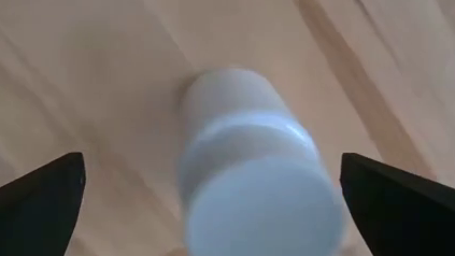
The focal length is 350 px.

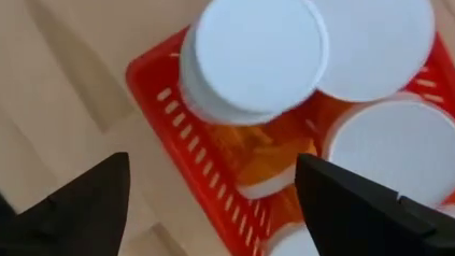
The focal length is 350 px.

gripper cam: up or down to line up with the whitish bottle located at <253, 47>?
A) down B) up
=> B)
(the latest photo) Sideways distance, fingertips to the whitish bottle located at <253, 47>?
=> Right 0.3 inches
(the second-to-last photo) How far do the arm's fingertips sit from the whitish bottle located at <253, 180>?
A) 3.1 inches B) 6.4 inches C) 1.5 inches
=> C)
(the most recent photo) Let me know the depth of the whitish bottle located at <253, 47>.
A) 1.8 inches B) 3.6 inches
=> B)
